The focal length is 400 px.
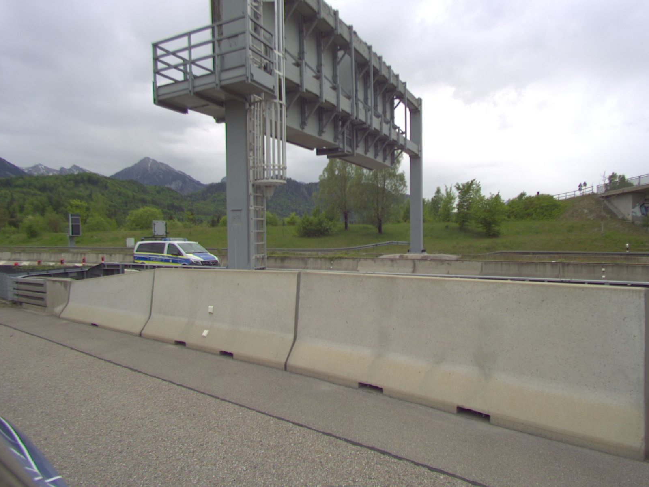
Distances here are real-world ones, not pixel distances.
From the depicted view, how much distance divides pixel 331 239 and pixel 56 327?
45.2 m

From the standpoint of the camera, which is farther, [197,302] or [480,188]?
[480,188]

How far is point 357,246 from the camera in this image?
47.4 meters

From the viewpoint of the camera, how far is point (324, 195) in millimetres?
59776

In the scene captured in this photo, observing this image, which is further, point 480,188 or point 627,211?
point 480,188

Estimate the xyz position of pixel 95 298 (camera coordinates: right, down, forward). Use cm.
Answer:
(-472, 110, 856)

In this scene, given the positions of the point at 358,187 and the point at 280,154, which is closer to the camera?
the point at 280,154

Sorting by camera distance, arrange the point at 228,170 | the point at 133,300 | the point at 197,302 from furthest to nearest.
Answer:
the point at 228,170, the point at 133,300, the point at 197,302

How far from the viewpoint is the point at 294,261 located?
25.9 meters

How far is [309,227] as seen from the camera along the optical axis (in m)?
55.8

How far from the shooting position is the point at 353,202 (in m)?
51.5

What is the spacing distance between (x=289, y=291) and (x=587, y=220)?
58724 mm

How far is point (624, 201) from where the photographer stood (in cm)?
5218

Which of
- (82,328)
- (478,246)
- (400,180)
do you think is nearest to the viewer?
(82,328)

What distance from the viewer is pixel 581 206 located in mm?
55432

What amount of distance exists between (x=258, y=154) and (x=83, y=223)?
263ft

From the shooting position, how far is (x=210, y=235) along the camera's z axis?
6624 cm

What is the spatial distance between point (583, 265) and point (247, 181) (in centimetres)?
1643

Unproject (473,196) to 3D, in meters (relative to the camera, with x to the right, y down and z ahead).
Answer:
(22.97, -7.05, 61.55)

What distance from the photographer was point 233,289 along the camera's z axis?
19.1 ft

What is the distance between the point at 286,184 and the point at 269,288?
461cm

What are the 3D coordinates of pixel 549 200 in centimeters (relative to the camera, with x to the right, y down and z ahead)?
(3318, -618, 5827)

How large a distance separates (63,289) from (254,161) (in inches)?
206
